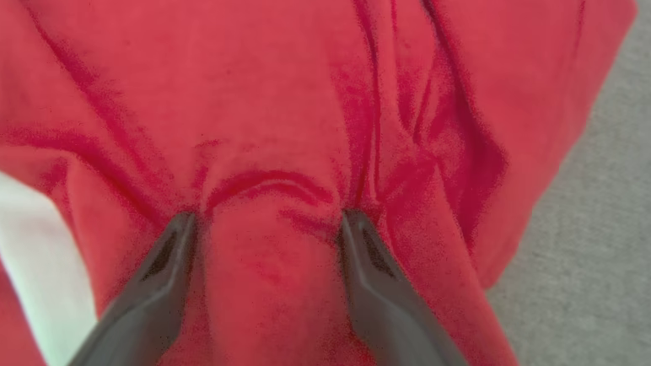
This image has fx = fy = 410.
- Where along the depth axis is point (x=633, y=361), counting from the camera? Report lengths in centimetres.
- approximately 9.9 cm
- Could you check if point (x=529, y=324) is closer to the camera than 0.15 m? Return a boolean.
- true
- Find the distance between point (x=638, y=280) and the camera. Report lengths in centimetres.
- approximately 10.5 cm
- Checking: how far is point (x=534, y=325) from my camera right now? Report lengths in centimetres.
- approximately 9.8 cm
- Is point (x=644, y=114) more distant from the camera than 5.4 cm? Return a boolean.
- true
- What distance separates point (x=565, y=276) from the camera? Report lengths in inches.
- approximately 4.0 in
